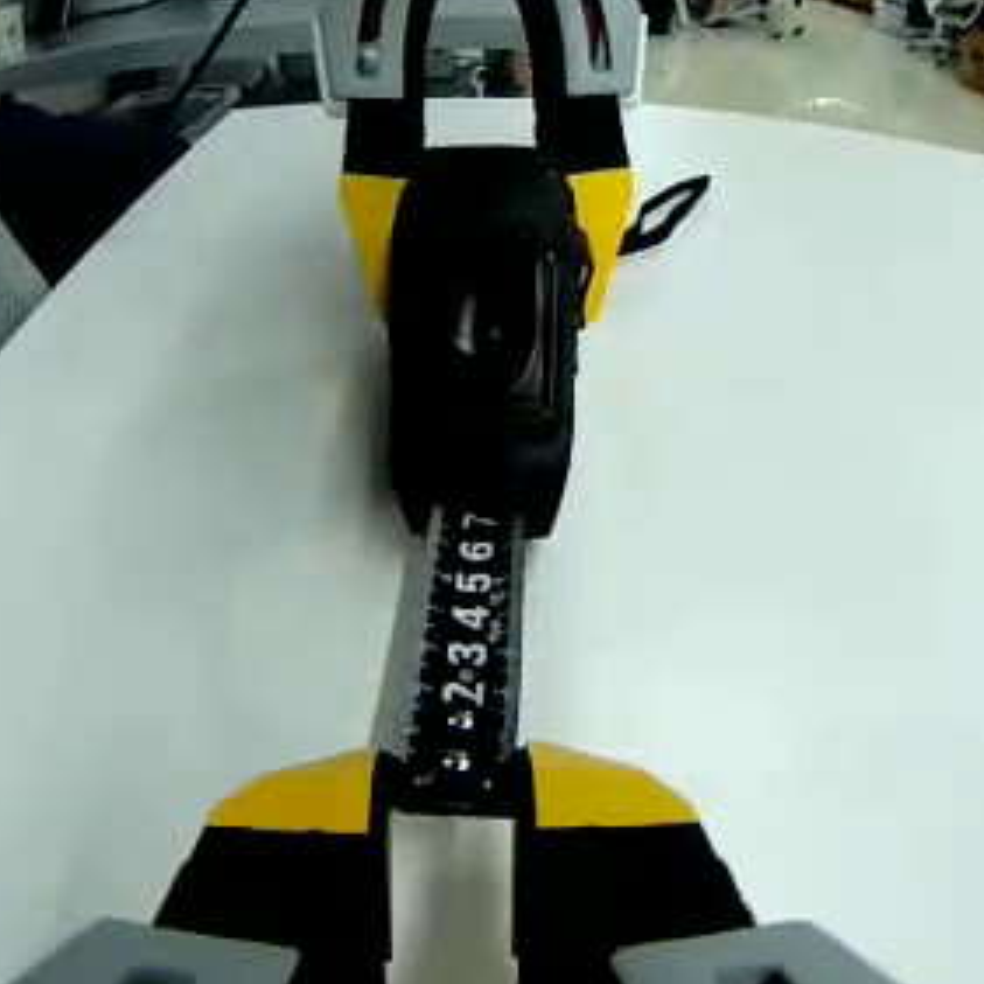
The estimated width of the black numbered blade is 2.0 cm.
